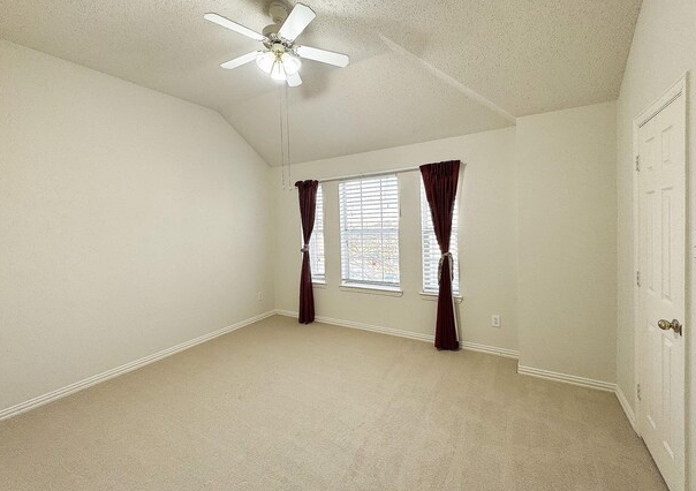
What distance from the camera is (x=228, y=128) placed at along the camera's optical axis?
4.21 metres

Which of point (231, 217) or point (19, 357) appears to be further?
point (231, 217)

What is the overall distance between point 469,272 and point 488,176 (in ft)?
3.46

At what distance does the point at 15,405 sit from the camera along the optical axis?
2.42m

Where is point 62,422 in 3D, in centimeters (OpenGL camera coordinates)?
(-211, -131, -230)

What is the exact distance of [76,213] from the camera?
2.79 m

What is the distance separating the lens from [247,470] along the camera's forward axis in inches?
70.6

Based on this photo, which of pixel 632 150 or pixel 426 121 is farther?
pixel 426 121

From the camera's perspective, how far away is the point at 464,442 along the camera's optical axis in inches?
78.0

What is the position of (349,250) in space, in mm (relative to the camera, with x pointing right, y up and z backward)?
(24, -72, -4379)

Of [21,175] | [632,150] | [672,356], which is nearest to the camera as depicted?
[672,356]

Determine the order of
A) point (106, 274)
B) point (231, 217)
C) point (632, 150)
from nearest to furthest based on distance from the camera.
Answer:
point (632, 150) → point (106, 274) → point (231, 217)

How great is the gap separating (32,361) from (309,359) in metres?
2.30

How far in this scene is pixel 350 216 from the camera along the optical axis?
4313 millimetres

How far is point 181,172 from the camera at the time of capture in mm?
3658

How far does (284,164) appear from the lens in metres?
4.71

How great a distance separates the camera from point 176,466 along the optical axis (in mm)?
1839

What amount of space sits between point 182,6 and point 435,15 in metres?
1.70

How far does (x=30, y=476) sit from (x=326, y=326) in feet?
9.87

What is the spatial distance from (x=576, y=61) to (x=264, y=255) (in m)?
4.17

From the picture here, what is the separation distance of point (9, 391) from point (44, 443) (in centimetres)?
69

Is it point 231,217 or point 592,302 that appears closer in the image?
point 592,302

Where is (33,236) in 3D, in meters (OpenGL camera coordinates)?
(-2.56, 0.07, -2.54)
